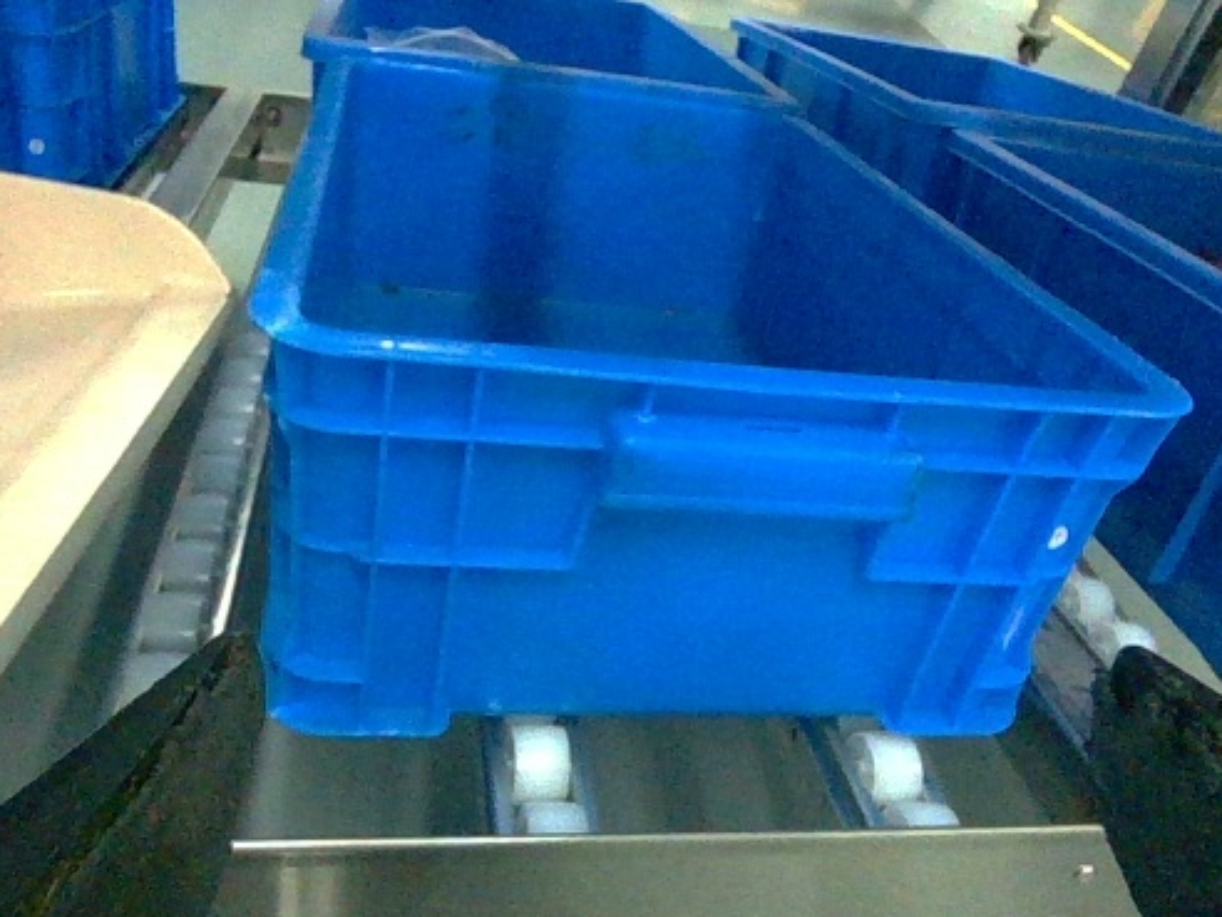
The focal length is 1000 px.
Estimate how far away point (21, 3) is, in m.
0.69
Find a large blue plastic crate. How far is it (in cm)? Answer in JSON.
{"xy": [890, 98], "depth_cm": 82.9}
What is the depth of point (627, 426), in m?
0.31
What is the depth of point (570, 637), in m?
0.37
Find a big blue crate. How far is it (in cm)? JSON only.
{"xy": [664, 421], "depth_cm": 31.8}
